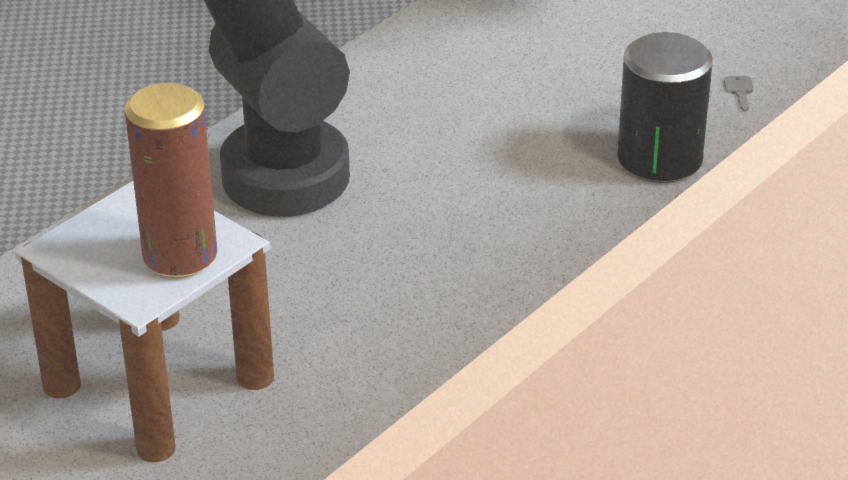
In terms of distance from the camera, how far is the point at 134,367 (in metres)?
1.382

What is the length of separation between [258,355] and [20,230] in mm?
1469

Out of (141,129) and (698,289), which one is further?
(141,129)

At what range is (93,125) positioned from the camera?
3077mm

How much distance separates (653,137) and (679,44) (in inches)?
3.19

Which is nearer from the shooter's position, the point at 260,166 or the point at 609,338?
the point at 609,338

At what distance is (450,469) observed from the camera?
2.234 ft

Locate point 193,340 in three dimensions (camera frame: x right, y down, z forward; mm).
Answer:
(-179, 78, 1543)

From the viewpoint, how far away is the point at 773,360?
0.874m

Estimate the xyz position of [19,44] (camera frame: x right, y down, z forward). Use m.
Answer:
(-0.664, -0.321, 3.262)

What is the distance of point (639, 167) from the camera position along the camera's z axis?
66.65 inches

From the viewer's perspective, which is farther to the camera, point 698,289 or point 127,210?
point 127,210

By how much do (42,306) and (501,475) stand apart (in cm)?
78.5

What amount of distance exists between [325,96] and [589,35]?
0.366 m

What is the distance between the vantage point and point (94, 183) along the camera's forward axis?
295.7cm

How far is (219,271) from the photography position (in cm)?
140.2

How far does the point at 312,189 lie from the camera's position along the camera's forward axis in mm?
1652

